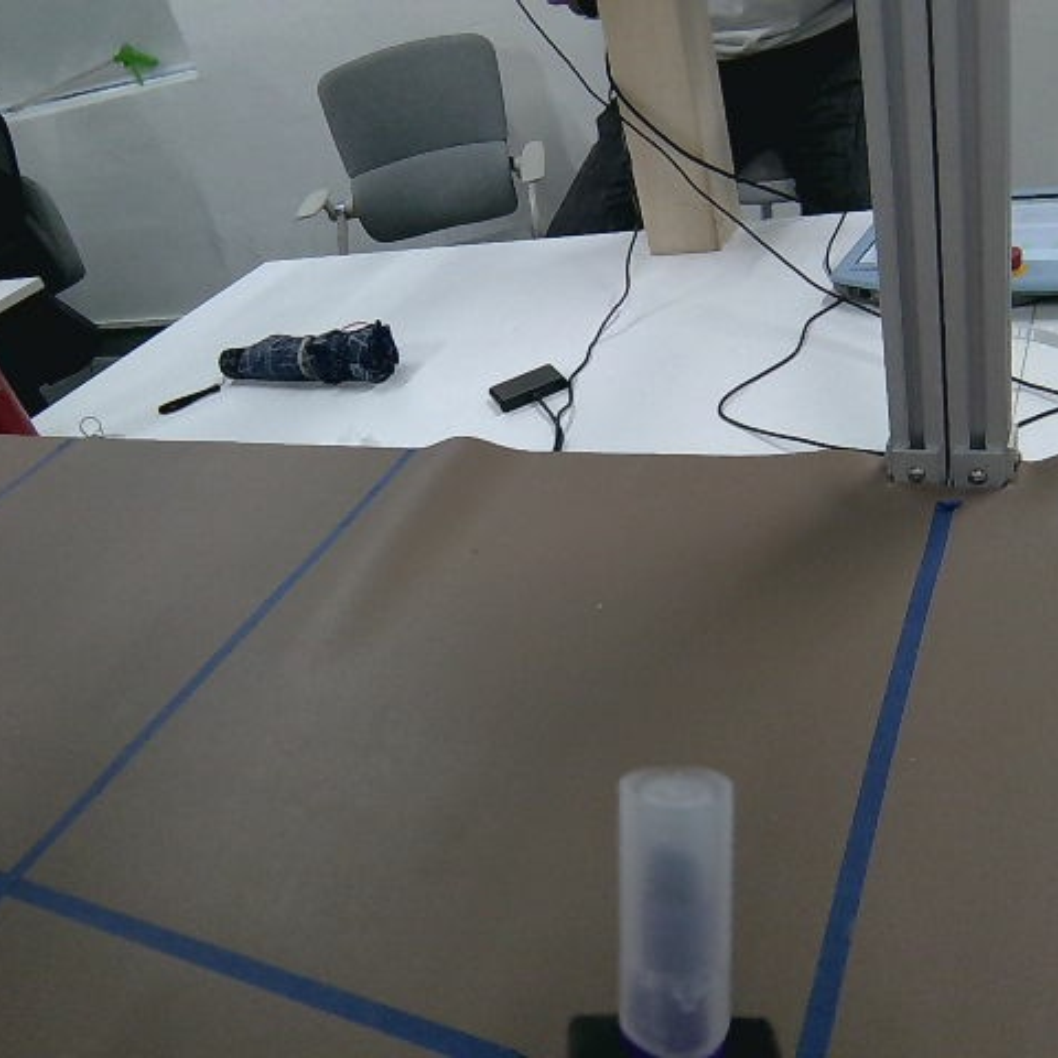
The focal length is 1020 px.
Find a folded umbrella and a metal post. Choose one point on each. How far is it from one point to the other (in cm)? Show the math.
Folded umbrella: at (309, 353), depth: about 118.8 cm
Metal post: at (946, 245), depth: about 50.2 cm
Difference in the image plane: about 50.4 cm
Depth difference = 118.8 - 50.2 = 68.6 cm
Total distance = sqrt(difference in the image plane^2 + depth difference^2) = sqrt(50.4^2 + 68.6^2) = 85.1 cm
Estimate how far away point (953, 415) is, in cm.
55.7
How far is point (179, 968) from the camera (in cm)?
44.6
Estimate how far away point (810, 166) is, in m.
1.41
